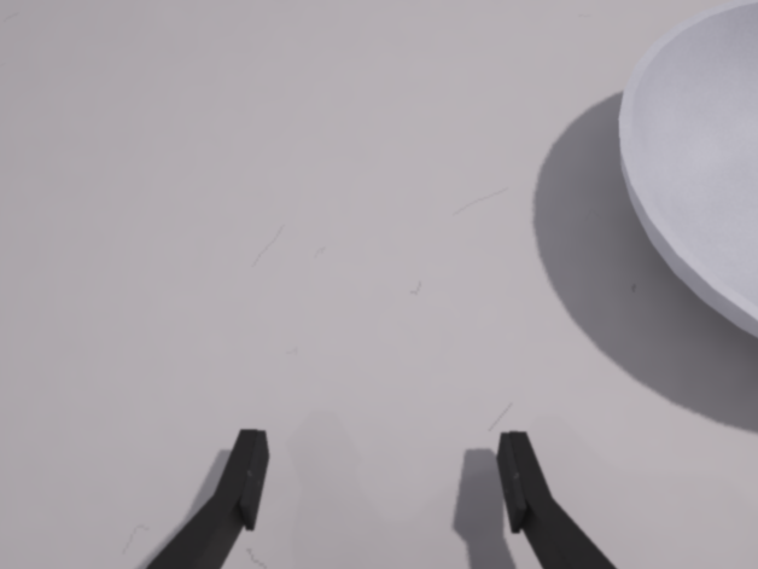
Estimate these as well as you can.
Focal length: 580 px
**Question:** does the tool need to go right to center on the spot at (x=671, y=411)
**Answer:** yes

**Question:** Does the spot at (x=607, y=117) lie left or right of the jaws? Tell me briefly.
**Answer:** That's right.

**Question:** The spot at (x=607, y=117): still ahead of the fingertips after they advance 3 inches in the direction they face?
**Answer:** yes

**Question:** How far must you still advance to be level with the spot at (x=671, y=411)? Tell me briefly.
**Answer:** That'd be 0.6 inches.

